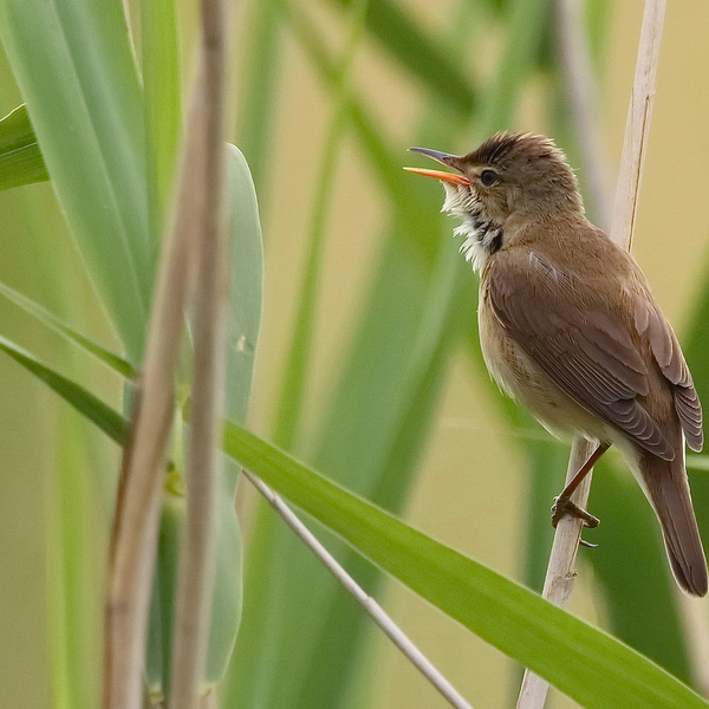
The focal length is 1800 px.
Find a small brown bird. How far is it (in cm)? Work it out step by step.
Location: (577, 329)
Edges: (481, 148), (706, 593)
Apparent span = sqrt((706 - 481)^2 + (593 - 148)^2) = 499 px
Physical span: about 12.2 cm
Depth = focal length * physical span / apparent span = 1800 * 12.2 / 499 = 44.0 cm
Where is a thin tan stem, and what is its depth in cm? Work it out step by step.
Location: (561, 566)
Edges: (531, 707), (587, 441)
Apparent span = sqrt((587 - 531)^2 + (707 - 441)^2) = 272 px
Physical span: about 5.5 cm
Depth = focal length * physical span / apparent span = 1800 * 5.5 / 272 = 36.4 cm
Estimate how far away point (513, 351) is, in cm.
45.5
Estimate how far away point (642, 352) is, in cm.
43.1
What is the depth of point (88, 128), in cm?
30.1
